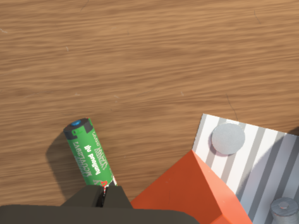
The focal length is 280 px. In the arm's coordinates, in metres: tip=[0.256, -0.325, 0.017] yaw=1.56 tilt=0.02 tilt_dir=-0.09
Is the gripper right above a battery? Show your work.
Battery: pixel (89, 153)
Spot straight below the gripper: (111, 153)
Gap right in the image ≈ -0.012 m
Gap up in the image ≈ 0.008 m
Image right, in the arm's axes = (cos(yaw), sin(yaw)) = (cos(1.56), sin(1.56)) = (0.011, 1.000)
Image up, in the arm's axes = (-sin(yaw), cos(yaw)) = (-1.000, 0.011)
Move = gap right × image right + gap up × image up = -0.012 × (0.011, 1.000) + 0.008 × (-1.000, 0.011) = (-0.008, -0.012) m
Target = tip + move = (0.256, -0.325) + (-0.008, -0.012) = (0.248, -0.337) m
Distance to move = √((-0.008)² + (-0.012)²) = 0.014 m
Lined up (within 0.02 m)? 0.014 < 0.02, so yes
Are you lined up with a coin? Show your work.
Coin: pixel (227, 138)
Spot straight below the gripper: (111, 153)
Gap right in the image ≈ 0.079 m
Gap up in the image ≈ 0.016 m
Image right, in the arm's axes = (cos(yaw), sin(yaw)) = (cos(1.56), sin(1.56)) = (0.011, 1.000)
Image up, in the arm's axes = (-sin(yaw), cos(yaw)) = (-1.000, 0.011)
Move = gap right × image right + gap up × image up = 0.079 × (0.011, 1.000) + 0.016 × (-1.000, 0.011) = (-0.015, 0.079) m
Target = tip + move = (0.256, -0.325) + (-0.015, 0.079) = (0.241, -0.246) m
Distance to move = √((-0.015)² + 0.079²) = 0.080 m
Lined up (within 0.02 m)? 0.080 ≥ 0.02, so no
